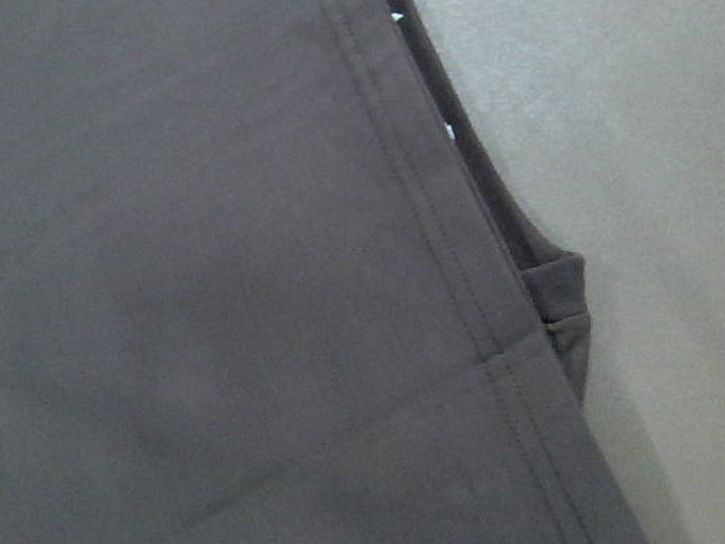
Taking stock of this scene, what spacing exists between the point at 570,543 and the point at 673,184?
11.6 cm

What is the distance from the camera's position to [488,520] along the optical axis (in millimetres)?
200

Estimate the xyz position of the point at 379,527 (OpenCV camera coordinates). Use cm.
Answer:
(0.5, 8.0, 20.6)

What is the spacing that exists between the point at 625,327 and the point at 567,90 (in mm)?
83

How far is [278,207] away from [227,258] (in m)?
0.026

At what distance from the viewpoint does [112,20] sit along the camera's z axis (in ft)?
0.903

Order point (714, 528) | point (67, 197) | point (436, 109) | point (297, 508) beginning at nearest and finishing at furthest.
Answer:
point (714, 528) → point (297, 508) → point (436, 109) → point (67, 197)

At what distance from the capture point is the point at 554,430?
0.203 metres

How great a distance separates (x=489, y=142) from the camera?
0.231 meters

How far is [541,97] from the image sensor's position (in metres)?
0.231

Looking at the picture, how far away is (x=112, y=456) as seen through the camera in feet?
0.748

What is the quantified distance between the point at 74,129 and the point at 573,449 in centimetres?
21.8

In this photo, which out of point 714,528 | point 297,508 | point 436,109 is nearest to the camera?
point 714,528

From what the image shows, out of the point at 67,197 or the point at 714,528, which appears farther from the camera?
the point at 67,197

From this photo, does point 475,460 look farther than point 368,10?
No

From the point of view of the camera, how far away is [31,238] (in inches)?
10.12

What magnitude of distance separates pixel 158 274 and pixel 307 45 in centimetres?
10.1

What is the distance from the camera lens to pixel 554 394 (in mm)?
205

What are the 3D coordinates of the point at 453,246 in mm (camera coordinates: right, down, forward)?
(30, -8, 223)

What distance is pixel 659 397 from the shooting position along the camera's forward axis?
0.657 feet

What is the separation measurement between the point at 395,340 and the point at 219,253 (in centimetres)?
7.2

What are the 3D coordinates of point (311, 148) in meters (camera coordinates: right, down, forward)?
(-0.018, -0.044, 0.242)

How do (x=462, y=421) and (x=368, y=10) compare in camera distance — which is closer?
(x=462, y=421)
